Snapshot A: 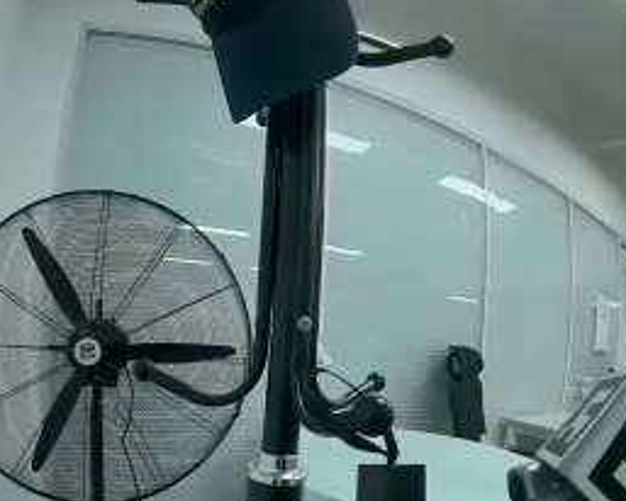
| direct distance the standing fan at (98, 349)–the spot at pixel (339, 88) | 178 cm. |
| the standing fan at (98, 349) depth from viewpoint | 71 cm. |
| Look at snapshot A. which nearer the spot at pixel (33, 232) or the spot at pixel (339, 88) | The spot at pixel (33, 232). |
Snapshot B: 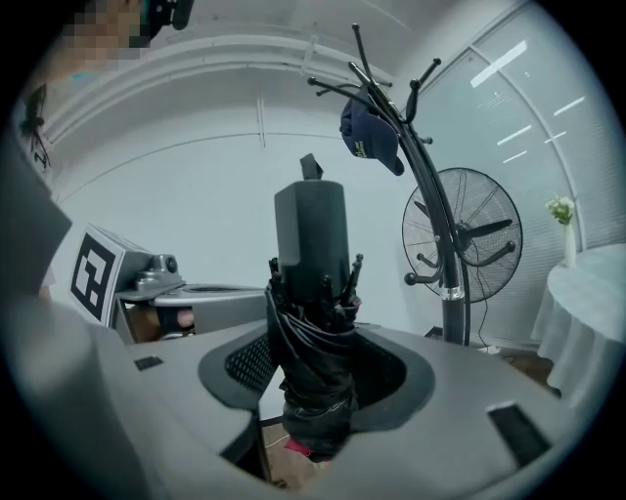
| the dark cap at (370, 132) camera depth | 28 cm. |
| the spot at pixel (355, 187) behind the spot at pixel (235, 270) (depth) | 34 cm. |
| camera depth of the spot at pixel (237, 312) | 11 cm. |
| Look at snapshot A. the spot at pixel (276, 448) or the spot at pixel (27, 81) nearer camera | The spot at pixel (276, 448). |
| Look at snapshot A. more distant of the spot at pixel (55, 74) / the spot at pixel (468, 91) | The spot at pixel (468, 91). |
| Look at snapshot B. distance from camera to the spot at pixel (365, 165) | 125 cm. |
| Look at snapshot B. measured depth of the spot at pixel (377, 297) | 105 cm. |
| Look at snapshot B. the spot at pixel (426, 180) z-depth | 25 cm. |
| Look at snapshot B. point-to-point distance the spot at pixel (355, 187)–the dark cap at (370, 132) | 94 cm. |
